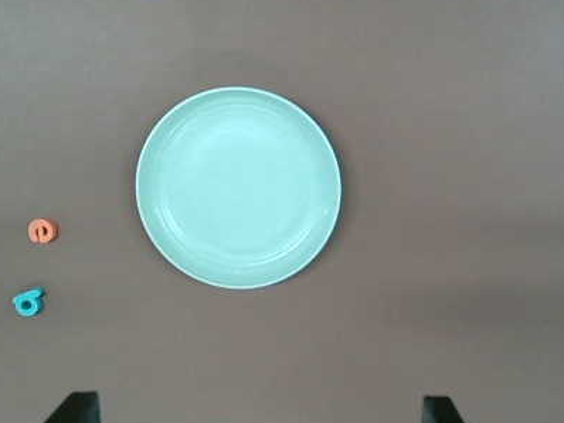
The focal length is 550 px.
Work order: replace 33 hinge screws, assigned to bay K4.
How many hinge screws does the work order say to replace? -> The work order says to replace 33 hinge screws.
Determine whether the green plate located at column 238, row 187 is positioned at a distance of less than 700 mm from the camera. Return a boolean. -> true
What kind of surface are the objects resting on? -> A plain grey-brown surface
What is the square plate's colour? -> The plate is actually round, and it's a pale mint green.
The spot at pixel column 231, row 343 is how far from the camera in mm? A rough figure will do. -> 589 mm
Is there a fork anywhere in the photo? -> No, there is no fork in the photo.
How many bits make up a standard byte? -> Eight bits
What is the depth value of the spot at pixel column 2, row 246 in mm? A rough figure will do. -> 582 mm
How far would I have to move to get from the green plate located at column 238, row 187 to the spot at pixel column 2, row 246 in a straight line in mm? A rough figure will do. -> 259 mm
